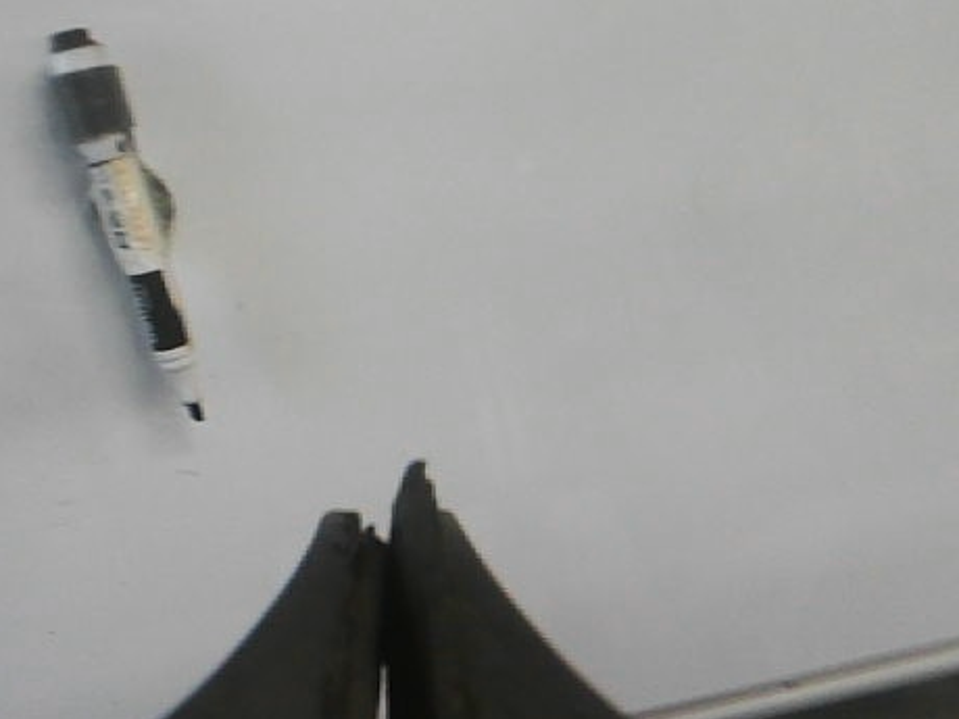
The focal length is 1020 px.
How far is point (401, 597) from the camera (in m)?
0.107
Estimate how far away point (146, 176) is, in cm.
34.5
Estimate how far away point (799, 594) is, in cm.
48.5
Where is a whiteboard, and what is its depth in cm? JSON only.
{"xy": [645, 219], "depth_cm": 41.3}
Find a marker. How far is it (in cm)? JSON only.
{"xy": [134, 209], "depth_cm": 34.0}
